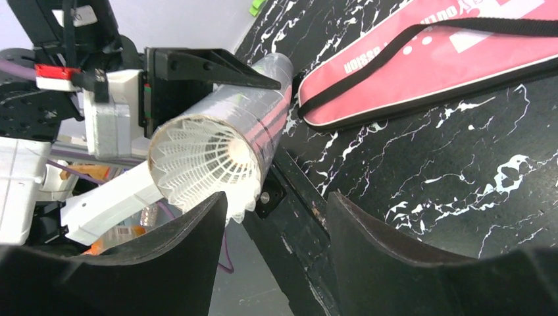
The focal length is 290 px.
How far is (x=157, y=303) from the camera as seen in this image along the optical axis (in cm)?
6.7

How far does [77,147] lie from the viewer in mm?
616

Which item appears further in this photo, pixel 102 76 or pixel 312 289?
pixel 312 289

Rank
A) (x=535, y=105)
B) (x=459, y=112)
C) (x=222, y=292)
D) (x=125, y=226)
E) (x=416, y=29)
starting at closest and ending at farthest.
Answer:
(x=535, y=105) < (x=459, y=112) < (x=416, y=29) < (x=222, y=292) < (x=125, y=226)

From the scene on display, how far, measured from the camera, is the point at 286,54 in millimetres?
536

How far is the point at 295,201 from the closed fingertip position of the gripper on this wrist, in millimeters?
326

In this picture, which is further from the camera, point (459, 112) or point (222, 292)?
point (222, 292)

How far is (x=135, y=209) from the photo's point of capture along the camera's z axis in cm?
43.6

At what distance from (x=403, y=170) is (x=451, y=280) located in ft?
1.125

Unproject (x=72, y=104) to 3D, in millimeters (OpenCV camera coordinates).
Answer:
(-202, -55, 275)

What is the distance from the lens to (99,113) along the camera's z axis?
0.189 meters

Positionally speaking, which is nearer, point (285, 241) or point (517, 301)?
point (517, 301)

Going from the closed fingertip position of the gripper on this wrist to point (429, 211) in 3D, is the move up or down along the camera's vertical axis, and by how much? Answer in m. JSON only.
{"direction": "down", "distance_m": 0.040}

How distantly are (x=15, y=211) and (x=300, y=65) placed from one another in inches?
17.90

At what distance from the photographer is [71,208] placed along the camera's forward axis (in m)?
0.416

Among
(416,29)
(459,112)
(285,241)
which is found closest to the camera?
(459,112)

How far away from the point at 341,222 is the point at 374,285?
1.57 inches

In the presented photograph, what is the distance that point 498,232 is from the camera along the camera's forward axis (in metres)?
0.290

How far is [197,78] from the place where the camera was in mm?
250

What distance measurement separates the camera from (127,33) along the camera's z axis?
567 millimetres

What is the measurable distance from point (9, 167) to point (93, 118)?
193 mm

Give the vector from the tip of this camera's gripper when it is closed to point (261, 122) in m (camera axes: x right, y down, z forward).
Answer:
(-0.010, -0.045, 0.037)

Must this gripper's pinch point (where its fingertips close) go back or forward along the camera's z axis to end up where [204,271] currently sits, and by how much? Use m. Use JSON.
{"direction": "back", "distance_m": 0.043}

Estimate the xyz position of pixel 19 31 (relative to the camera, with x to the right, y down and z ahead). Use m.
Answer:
(-0.447, -0.222, 0.485)

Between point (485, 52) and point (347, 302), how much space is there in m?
0.337

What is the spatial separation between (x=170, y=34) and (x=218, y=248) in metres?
0.609

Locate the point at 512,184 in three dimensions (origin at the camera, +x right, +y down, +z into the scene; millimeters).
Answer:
(239, 24, 289)
